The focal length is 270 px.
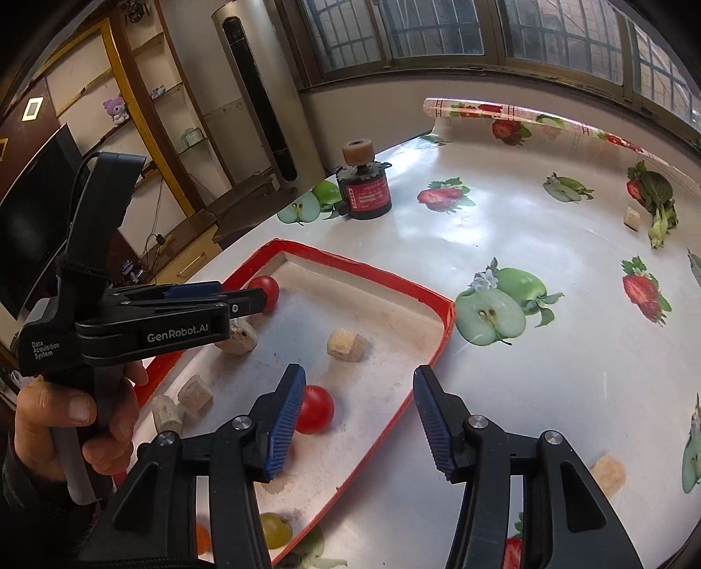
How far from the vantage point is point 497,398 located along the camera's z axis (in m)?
0.15

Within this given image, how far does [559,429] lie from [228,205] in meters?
1.52

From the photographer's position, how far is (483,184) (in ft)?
1.03

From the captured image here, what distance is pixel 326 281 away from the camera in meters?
0.25

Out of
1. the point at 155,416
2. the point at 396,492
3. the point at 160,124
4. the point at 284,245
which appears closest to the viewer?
the point at 396,492

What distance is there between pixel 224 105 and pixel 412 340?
2157mm

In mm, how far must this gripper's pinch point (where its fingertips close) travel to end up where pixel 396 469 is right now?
71

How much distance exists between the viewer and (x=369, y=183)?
0.908ft

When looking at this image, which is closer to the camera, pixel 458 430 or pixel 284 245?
pixel 458 430

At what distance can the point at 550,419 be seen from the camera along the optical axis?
0.13m

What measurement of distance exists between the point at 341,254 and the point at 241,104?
2029 millimetres

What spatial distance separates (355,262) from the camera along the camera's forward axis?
217 millimetres

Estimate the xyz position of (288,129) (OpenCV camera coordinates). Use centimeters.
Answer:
(-47.0, -116.5, 151.1)

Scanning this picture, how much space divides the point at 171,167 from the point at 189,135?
0.25m

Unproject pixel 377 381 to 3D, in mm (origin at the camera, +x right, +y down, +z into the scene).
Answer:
(13, 55, 181)

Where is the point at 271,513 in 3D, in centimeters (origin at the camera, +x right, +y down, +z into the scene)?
(-5.3, 13.1, 12.2)

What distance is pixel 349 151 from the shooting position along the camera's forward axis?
25.4cm

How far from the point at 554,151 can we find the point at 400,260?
373 millimetres

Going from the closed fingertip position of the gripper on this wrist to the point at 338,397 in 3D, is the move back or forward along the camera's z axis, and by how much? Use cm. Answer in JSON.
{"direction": "forward", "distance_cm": 5.0}

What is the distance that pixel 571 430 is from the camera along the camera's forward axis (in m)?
0.12

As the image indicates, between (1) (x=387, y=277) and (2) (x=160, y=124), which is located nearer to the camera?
(1) (x=387, y=277)

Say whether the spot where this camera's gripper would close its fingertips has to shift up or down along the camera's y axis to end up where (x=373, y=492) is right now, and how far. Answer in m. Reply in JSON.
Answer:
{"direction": "down", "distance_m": 0.080}

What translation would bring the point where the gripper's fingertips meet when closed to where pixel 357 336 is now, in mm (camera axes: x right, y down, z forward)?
(-1, -13, 55)

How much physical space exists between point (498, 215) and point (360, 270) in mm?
179

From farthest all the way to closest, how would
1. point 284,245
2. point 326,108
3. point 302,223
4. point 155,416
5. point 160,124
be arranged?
point 326,108, point 160,124, point 302,223, point 284,245, point 155,416

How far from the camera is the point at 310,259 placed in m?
0.26

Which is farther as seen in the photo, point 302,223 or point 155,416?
point 302,223
